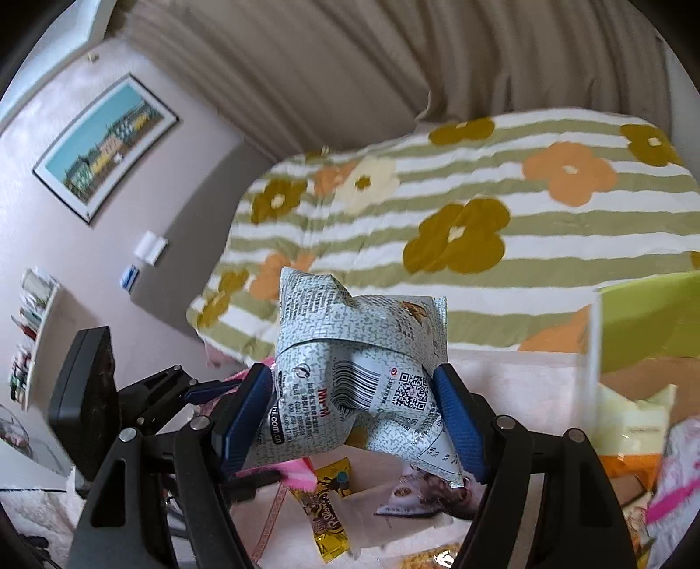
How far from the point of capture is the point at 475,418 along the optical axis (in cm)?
6.9

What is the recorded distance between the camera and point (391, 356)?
0.09m

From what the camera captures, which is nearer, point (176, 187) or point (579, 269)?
point (579, 269)

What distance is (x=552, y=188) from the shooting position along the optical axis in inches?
19.26

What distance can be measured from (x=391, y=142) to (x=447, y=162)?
0.36 meters

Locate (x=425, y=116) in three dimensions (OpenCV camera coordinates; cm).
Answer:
(33.1, -79.5, 93.6)

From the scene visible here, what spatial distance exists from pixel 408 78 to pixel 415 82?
2.39 inches

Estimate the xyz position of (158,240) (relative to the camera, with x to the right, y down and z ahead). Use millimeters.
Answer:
(-886, -270, 988)

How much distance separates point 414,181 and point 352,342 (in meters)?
0.85

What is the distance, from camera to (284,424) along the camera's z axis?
0.286 feet

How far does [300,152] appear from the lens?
1.37m

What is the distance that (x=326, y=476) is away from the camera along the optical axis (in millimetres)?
275

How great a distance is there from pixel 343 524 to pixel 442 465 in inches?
7.87

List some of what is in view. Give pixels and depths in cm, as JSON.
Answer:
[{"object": "grey speckled snack bag", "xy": [359, 377], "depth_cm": 9.3}]

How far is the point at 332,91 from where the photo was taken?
3.300ft

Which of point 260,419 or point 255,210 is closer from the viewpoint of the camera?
point 260,419

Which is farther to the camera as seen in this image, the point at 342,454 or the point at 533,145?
the point at 533,145

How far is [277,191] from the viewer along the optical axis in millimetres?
1177
